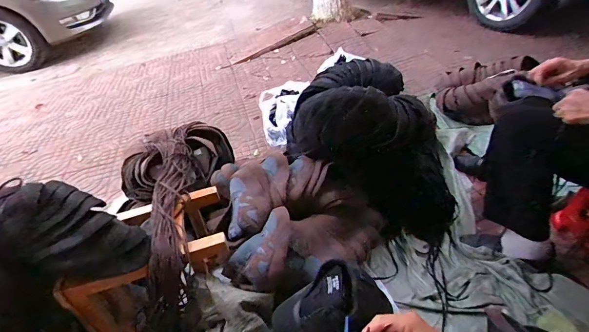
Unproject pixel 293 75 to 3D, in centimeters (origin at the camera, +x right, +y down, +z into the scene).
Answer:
(-0.8, -60.1, 213.5)

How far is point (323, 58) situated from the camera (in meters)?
2.074

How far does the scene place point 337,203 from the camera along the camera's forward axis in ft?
3.193

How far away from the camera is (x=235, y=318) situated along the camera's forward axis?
76.7 cm

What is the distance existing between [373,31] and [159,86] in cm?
160.4

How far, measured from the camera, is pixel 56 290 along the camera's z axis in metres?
0.742

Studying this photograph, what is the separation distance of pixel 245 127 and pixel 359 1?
1469 millimetres

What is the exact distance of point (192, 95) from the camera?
212.7 centimetres

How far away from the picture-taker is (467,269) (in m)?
0.922

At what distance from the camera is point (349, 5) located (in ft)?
8.059

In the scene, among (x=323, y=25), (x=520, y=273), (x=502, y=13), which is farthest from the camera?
(x=323, y=25)

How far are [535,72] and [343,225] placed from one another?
0.616 m

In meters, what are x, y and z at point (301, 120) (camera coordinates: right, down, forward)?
(0.021, -0.136, 0.959)

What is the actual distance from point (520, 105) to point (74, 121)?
2297 millimetres

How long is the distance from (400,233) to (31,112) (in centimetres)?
251.1

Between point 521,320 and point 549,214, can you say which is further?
point 549,214

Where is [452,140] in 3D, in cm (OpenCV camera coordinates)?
(62.8, -10.2, 128.0)

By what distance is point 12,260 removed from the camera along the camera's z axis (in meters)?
0.695

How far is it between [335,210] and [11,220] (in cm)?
77.7

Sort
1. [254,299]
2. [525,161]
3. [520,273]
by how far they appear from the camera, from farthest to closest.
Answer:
[525,161], [520,273], [254,299]

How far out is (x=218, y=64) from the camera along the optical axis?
2431 millimetres

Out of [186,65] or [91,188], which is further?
[186,65]

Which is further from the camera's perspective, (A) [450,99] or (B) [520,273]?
(A) [450,99]
